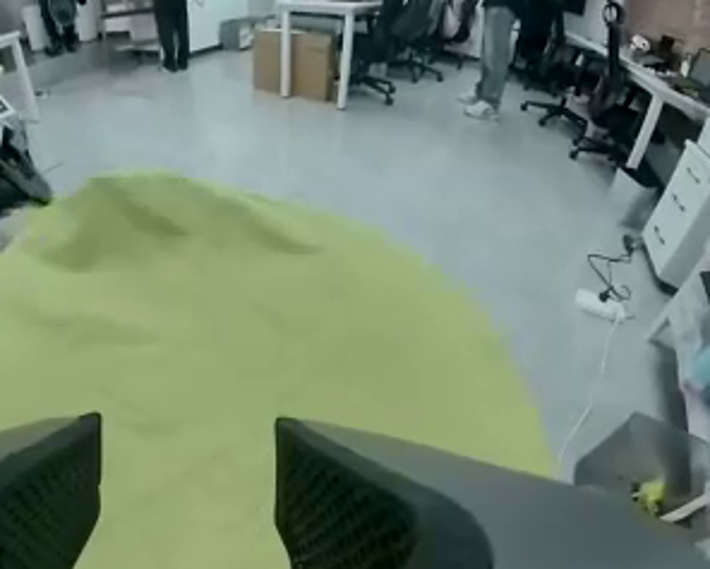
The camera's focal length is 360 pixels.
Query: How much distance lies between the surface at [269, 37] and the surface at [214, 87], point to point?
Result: As the crow flies, the surface at [269, 37] to the surface at [214, 87] is 0.67m.
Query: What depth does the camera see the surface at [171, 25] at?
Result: Seen from the camera, the surface at [171, 25] lies at a depth of 2.69m.
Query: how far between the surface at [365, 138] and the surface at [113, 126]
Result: Going straight from the surface at [365, 138] to the surface at [113, 126] covers 1.72m.
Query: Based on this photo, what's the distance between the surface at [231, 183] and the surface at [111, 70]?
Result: The real-world distance between the surface at [231, 183] and the surface at [111, 70] is approximately 3.06m.
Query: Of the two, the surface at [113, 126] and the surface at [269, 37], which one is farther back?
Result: Between the surface at [113, 126] and the surface at [269, 37], the more distant from the lens is the surface at [269, 37].
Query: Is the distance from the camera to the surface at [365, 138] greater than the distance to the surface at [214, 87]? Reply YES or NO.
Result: NO
